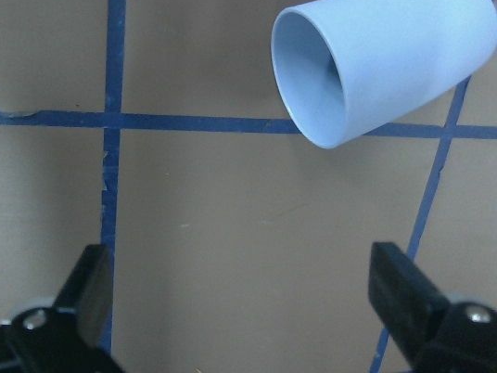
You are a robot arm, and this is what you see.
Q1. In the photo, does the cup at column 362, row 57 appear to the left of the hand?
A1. No

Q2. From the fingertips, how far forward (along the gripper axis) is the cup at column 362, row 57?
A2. About 2.6 inches

